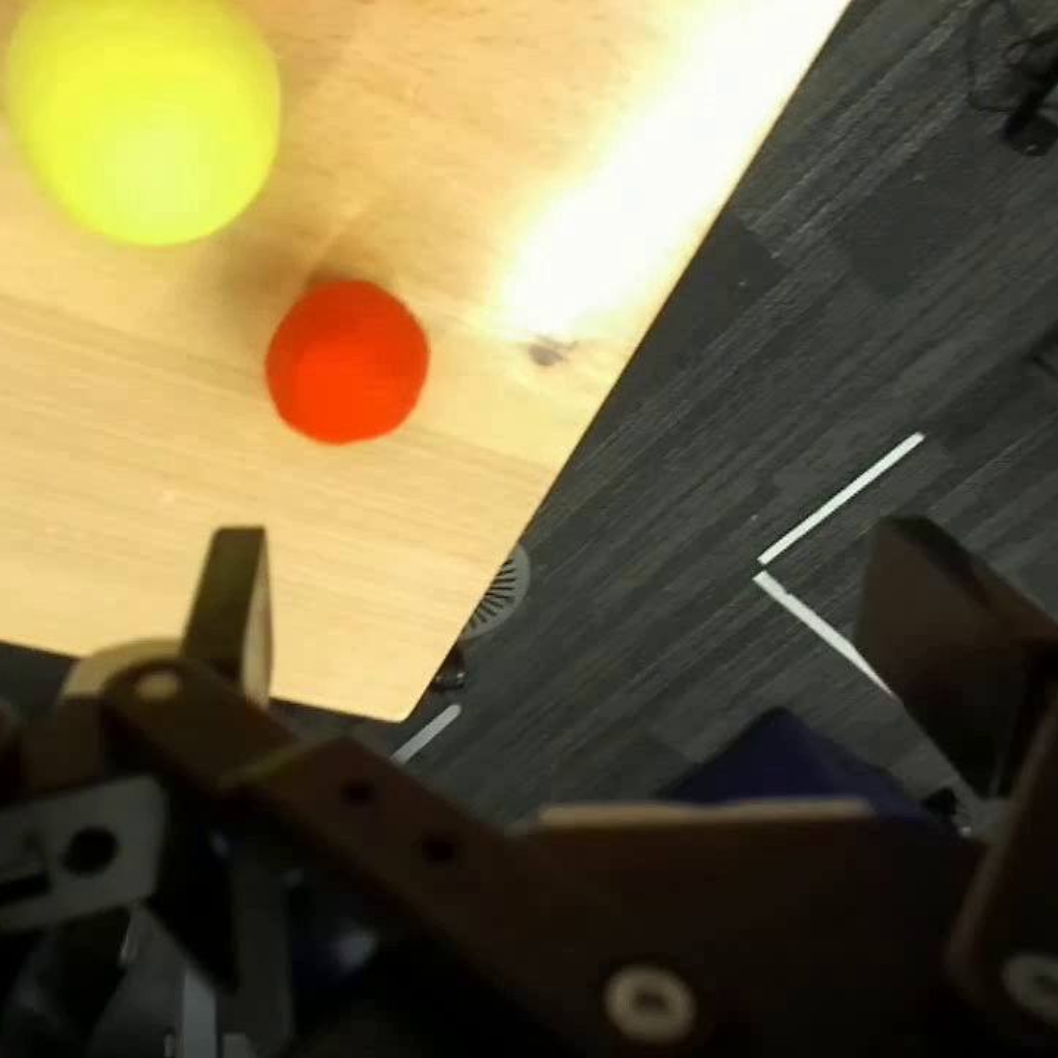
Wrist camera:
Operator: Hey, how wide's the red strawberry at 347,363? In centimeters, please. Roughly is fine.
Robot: 4 centimeters.
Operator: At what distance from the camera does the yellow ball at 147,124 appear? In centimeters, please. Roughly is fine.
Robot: 22 centimeters.
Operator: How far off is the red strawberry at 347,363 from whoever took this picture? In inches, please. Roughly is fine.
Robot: 11 inches.
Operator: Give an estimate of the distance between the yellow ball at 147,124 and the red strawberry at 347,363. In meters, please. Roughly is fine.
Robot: 0.08 meters.
